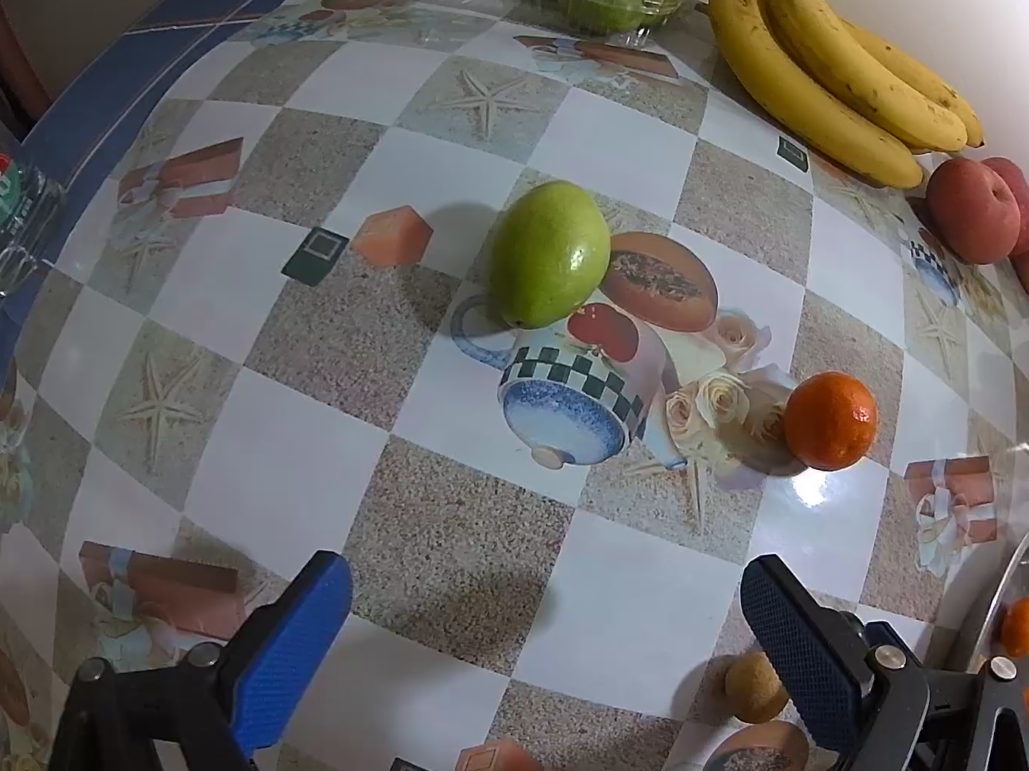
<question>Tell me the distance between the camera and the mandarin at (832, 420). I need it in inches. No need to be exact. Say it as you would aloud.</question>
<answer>Five inches</answer>
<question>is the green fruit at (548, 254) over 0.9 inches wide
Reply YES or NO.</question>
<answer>YES</answer>
